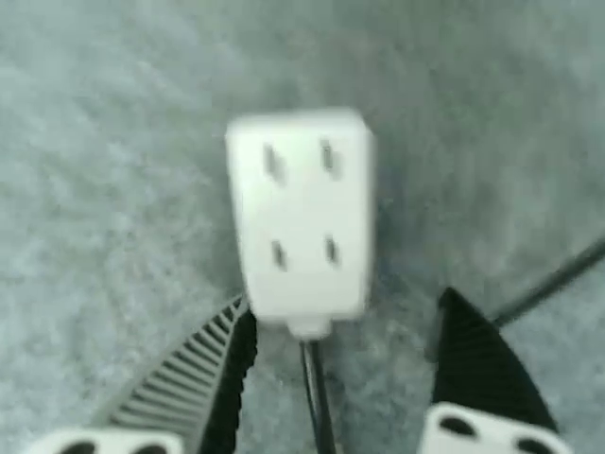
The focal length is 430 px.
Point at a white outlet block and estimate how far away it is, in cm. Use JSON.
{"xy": [301, 167], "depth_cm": 9.2}
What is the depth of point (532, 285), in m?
0.128
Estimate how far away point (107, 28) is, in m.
0.099
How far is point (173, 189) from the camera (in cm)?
11.2
